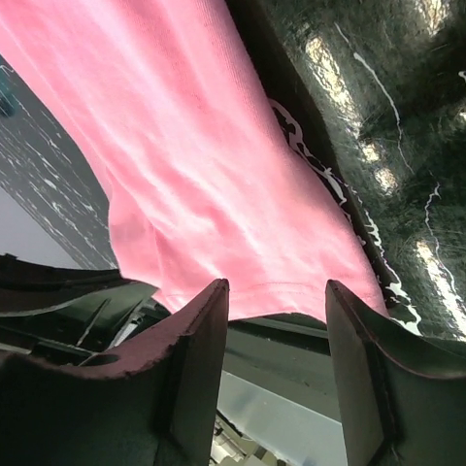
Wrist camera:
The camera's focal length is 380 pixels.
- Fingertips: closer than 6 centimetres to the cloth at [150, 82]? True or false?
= false
